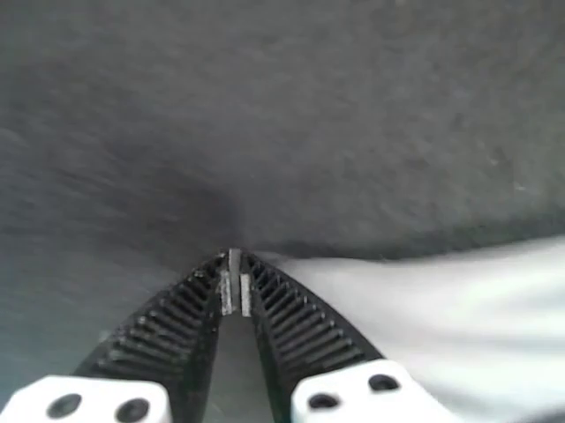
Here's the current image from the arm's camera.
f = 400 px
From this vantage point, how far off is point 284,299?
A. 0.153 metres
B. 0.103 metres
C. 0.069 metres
B.
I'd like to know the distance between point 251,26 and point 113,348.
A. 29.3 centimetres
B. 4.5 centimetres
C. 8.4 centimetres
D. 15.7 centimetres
C.
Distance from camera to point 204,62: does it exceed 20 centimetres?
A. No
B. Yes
A.
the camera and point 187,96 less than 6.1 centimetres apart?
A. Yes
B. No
B.
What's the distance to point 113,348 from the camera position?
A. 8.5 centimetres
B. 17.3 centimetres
A.
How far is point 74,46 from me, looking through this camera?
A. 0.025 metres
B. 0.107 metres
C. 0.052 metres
B.
